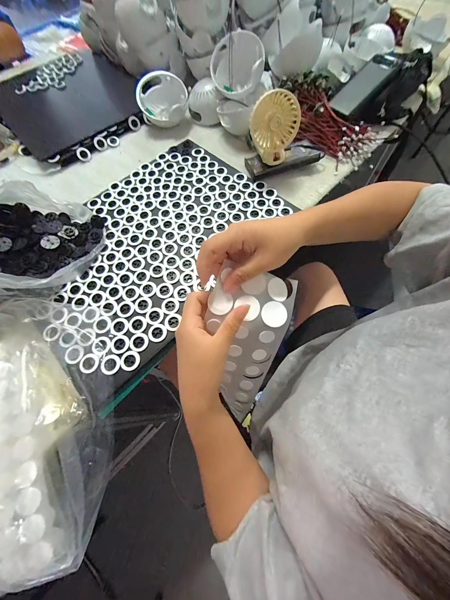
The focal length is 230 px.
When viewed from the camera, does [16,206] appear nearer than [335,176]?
Yes

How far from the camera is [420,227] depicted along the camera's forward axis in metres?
0.286

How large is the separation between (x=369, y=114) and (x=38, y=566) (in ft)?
3.475

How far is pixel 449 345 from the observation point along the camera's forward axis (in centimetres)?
21.0

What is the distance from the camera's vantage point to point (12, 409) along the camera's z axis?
0.316 meters

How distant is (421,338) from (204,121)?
2.088 ft

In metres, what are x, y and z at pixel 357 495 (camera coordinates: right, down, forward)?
(0.089, 0.132, 0.157)

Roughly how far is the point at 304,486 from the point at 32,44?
2.014 m

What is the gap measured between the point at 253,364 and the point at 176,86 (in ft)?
2.165

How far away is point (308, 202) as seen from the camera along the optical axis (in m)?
0.476

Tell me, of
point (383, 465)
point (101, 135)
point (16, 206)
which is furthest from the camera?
point (101, 135)

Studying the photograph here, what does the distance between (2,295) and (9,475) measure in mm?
238

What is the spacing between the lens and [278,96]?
0.393 m

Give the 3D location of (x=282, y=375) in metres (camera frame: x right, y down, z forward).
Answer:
(0.112, 0.147, 0.451)

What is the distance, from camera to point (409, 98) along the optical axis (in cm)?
62.7

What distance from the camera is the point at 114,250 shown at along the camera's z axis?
1.389ft

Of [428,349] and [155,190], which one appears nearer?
[428,349]

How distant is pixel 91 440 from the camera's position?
30.4cm

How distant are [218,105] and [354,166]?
0.338m

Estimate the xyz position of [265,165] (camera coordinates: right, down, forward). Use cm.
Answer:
(8.5, -28.2, 48.4)

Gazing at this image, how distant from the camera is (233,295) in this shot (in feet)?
0.851

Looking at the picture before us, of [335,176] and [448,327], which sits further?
[335,176]

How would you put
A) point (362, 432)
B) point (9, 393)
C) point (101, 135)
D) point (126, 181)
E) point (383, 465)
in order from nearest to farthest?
point (383, 465) → point (362, 432) → point (9, 393) → point (126, 181) → point (101, 135)
